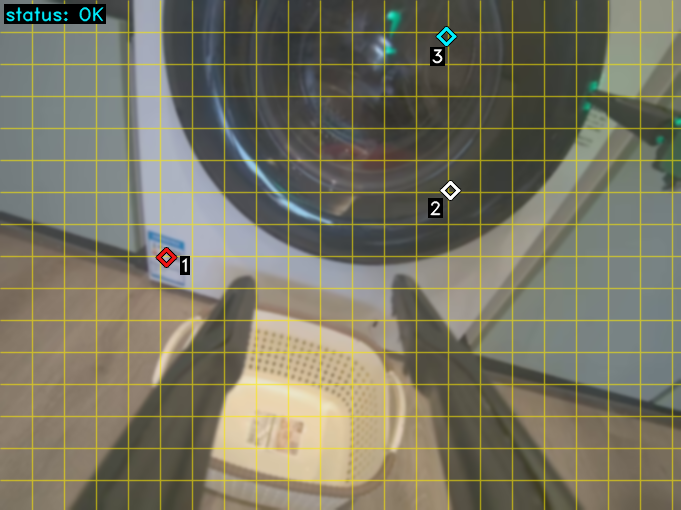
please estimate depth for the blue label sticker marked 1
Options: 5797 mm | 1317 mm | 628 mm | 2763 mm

628 mm

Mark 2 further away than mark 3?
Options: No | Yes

Yes

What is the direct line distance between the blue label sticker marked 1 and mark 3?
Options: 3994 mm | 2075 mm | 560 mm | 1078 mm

560 mm

